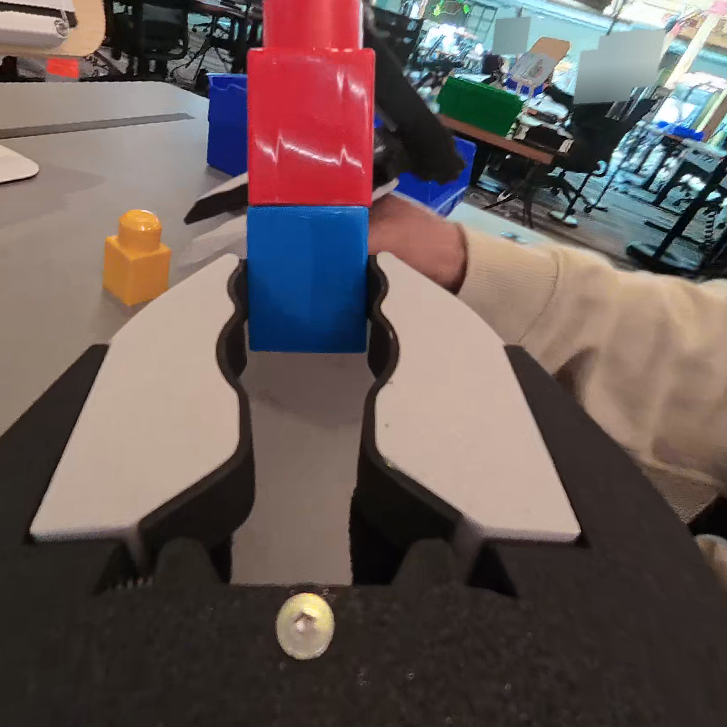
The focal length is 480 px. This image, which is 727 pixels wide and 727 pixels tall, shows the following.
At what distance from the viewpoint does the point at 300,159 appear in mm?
110

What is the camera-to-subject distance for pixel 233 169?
53.3 centimetres

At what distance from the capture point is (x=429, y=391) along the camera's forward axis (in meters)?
0.086

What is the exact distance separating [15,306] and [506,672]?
320mm

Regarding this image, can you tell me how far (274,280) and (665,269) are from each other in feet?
13.287

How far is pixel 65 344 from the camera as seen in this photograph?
262mm

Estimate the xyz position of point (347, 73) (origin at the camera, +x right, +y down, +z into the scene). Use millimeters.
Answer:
(-4, -70, 105)

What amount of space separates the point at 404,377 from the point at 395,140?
0.221 m

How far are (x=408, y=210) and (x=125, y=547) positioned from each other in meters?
0.273

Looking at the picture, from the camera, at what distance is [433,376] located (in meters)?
0.089

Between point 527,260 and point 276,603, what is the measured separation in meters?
0.309

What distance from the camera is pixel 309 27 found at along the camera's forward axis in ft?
0.339

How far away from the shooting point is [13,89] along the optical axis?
53.7cm

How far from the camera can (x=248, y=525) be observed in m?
0.224

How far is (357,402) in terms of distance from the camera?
1.027ft

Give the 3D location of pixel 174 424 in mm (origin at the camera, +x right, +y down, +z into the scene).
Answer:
(-30, 9, 75)

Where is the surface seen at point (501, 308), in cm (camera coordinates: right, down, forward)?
(8.9, -4.0, 32.1)
